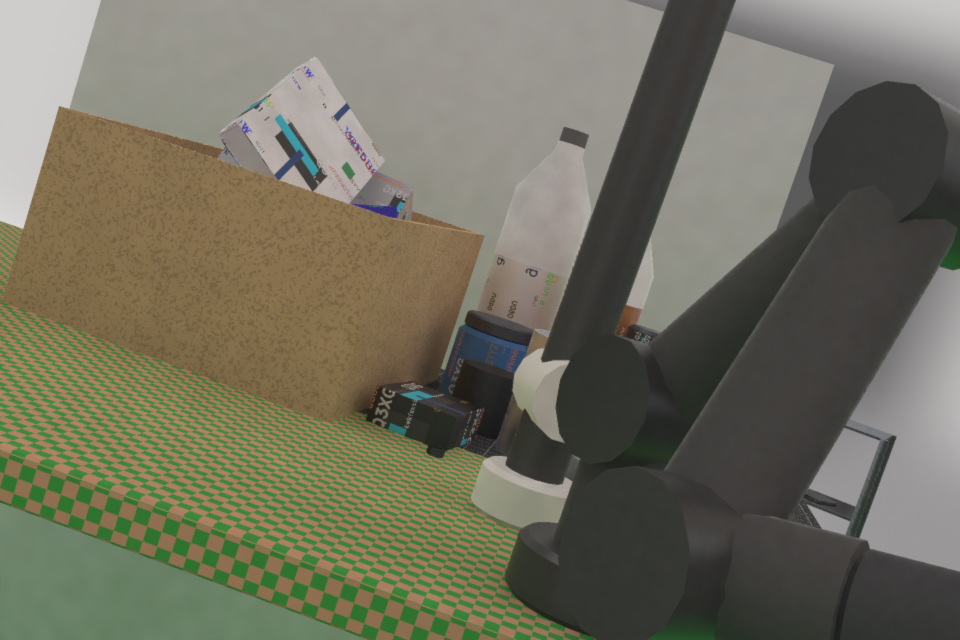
The actual distance between the cylinder @ 485,393 and the book @ 305,136 is close to 29.4 centimeters.
Of the bottle @ 540,238 and the book @ 305,136, the more remote from the camera is the bottle.
From the look of it, point 394,220 is 94.5 centimeters from the camera.
Looking through the camera, the cylinder @ 485,393 is about 110.7 centimeters away.
Measured point to point, the bottle @ 540,238 and the box @ 424,414 are 36.5 centimeters apart.
The distance between the camera and point 463,349 comes out to 122.7 centimeters.
When point 828,246 and the box @ 424,414 are compared by distance to the camera, the closer is point 828,246.
